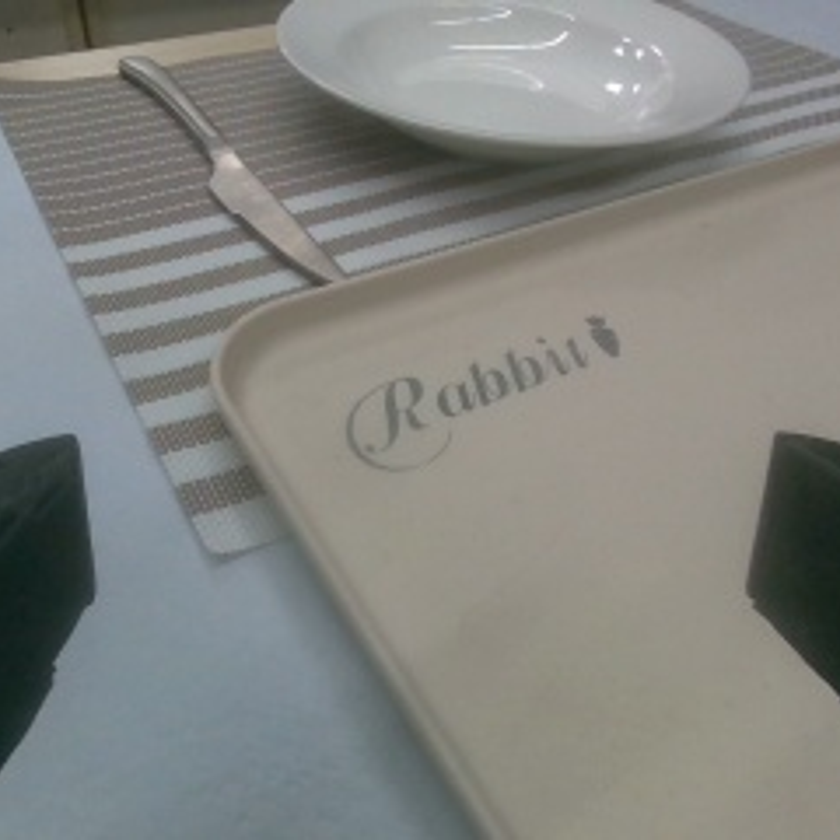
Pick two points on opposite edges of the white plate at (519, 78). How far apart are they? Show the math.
Real size ≈ 18.6 cm
Edges: (309, 80), (747, 80)
Size in the image = 747 - 309 = 438 px
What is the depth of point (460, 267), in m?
0.257
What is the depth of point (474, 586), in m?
0.180
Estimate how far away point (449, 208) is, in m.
0.302
